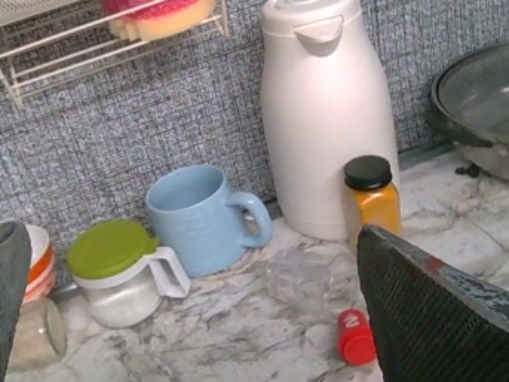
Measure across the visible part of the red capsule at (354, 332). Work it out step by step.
True size ≈ 4.6 cm
Opposite edges: (351, 309), (359, 365)
Size in the image = √((359 - 351)² + (365 - 309)²) = 57 px
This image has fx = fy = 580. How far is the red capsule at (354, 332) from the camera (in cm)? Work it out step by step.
Depth = focal length × true size / size in the image = 580 × 4.6 / 57 = 46.8 cm
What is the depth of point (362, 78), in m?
0.546
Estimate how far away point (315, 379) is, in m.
0.484
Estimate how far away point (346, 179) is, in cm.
54.4
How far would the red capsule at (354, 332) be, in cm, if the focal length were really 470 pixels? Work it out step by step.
Depth = focal length × true size / size in the image = 470 × 4.6 / 57 = 37.9 cm
